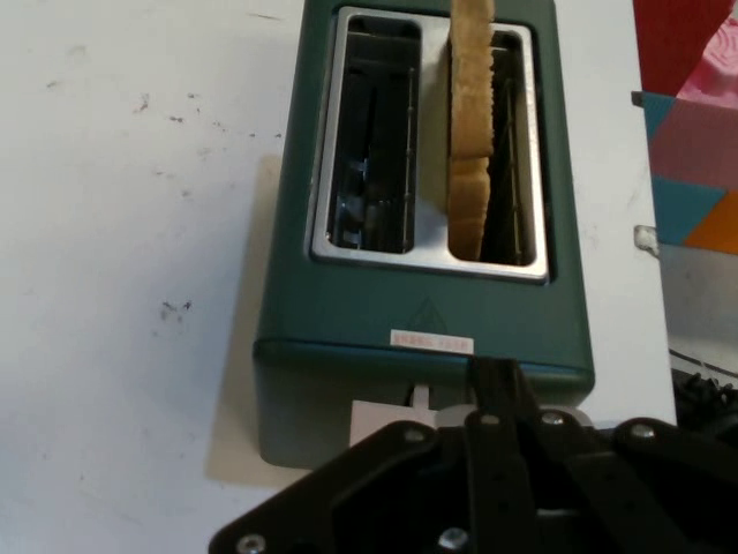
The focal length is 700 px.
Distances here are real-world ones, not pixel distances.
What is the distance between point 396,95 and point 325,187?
4.28 inches

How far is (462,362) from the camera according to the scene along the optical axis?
245 millimetres

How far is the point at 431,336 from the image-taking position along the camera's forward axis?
0.25m

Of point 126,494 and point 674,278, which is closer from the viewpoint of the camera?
point 126,494

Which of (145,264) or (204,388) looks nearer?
(204,388)

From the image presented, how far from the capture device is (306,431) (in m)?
0.31

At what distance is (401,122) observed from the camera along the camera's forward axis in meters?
0.38

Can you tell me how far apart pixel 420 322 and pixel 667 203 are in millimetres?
948

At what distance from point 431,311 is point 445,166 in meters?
0.07

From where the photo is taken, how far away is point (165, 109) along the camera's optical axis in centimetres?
48.8

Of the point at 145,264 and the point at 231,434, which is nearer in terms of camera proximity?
the point at 231,434

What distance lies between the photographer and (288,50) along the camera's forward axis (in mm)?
525

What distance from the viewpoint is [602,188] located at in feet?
1.61

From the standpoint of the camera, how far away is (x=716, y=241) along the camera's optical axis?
3.768 ft

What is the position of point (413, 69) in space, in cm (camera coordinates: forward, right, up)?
(33.3, 2.1, 9.8)

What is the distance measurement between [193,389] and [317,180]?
173 mm

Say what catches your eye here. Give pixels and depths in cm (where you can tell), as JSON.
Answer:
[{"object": "toaster", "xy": [347, 347], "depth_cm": 24.5}, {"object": "toast", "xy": [469, 128], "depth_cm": 25.0}, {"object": "lever", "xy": [379, 419]}]

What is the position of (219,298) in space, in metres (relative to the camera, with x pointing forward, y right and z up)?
(0.424, -0.091, -0.013)
